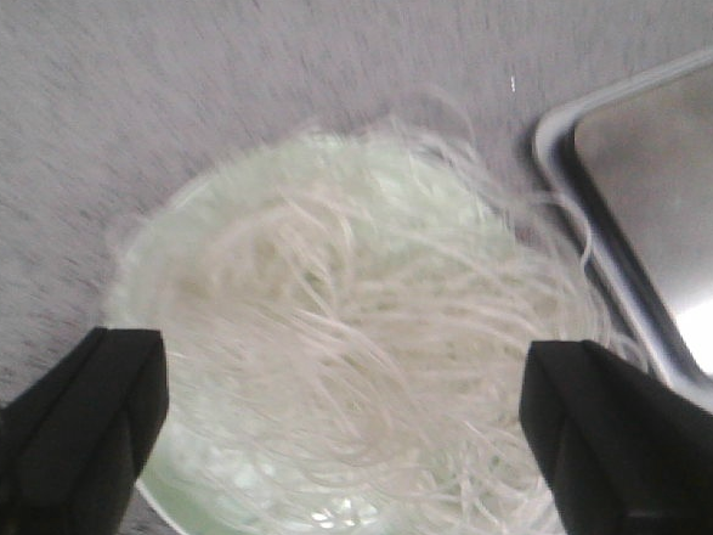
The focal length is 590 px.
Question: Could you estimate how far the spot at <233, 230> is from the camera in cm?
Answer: approximately 26.6 centimeters

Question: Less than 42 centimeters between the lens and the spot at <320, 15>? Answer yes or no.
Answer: yes

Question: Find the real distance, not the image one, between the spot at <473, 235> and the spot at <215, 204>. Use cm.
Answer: approximately 11.9 centimeters

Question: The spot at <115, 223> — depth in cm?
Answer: approximately 26.5 centimeters

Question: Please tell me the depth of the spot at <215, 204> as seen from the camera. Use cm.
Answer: approximately 26.3 centimeters

